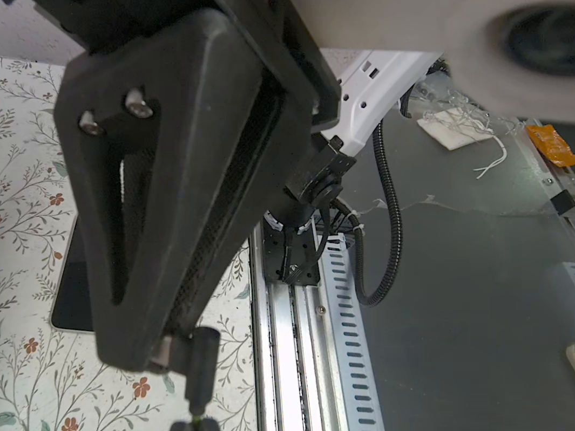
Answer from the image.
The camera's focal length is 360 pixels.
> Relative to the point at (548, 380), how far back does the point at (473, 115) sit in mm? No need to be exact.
Just about 282 mm.
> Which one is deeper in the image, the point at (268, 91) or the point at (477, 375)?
The farther one is the point at (477, 375).
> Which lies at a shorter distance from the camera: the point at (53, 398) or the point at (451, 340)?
The point at (53, 398).
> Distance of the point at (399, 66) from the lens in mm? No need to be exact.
The camera is 363 mm from the point at (399, 66).
